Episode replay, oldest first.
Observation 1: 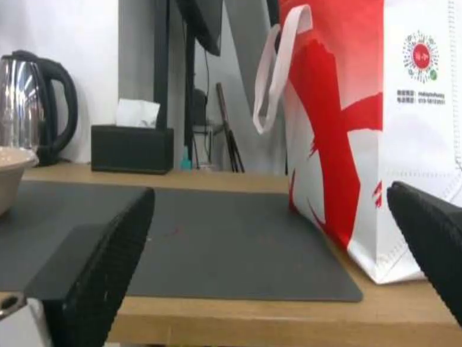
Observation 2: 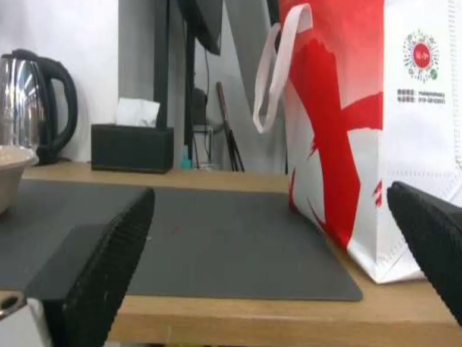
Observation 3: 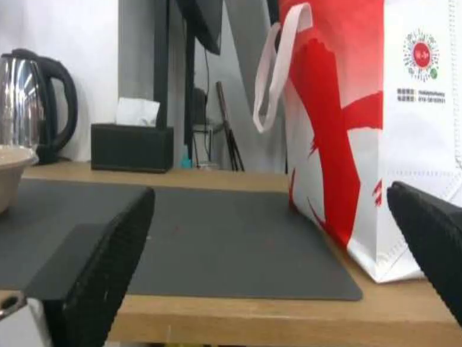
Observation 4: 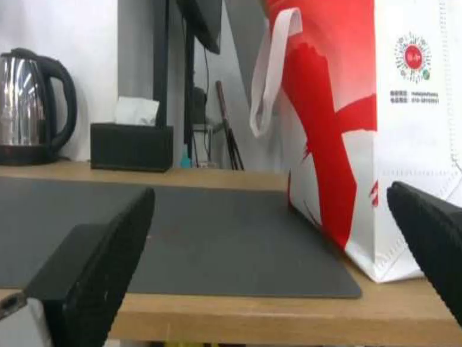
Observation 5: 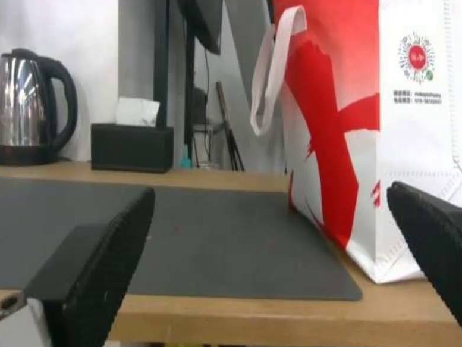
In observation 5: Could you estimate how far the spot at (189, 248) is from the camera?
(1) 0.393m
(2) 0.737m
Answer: (1) 0.393m
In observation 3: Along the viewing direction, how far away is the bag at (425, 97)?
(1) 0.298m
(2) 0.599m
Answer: (1) 0.298m
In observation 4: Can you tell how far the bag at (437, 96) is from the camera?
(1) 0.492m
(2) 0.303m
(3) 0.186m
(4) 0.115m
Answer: (2) 0.303m
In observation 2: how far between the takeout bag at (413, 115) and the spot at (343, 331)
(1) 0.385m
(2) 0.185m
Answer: (2) 0.185m
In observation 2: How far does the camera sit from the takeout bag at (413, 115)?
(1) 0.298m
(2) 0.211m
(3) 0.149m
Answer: (1) 0.298m
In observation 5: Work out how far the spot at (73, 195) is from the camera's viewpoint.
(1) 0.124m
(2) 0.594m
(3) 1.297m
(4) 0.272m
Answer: (2) 0.594m
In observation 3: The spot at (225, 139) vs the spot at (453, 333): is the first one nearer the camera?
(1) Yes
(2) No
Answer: (2) No
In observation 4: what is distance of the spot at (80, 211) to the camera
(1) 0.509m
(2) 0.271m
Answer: (1) 0.509m
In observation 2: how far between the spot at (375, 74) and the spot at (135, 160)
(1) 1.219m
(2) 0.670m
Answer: (2) 0.670m
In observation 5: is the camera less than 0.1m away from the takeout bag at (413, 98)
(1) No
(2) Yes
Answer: (1) No
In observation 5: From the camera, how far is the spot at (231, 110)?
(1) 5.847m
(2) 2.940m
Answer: (2) 2.940m
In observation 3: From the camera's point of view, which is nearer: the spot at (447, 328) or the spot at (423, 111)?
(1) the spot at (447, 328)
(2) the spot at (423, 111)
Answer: (1) the spot at (447, 328)
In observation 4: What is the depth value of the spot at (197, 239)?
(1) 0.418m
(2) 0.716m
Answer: (1) 0.418m
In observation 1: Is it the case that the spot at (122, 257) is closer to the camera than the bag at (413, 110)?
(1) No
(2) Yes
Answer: (2) Yes
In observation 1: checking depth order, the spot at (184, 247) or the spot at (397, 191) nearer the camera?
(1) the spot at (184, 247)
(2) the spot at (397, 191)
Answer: (2) the spot at (397, 191)
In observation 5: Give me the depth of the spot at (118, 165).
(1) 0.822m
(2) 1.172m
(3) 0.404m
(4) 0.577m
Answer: (1) 0.822m
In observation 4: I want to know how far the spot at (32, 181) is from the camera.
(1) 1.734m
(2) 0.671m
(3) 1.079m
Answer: (2) 0.671m
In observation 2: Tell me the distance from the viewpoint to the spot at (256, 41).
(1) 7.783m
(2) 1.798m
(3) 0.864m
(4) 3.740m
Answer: (2) 1.798m
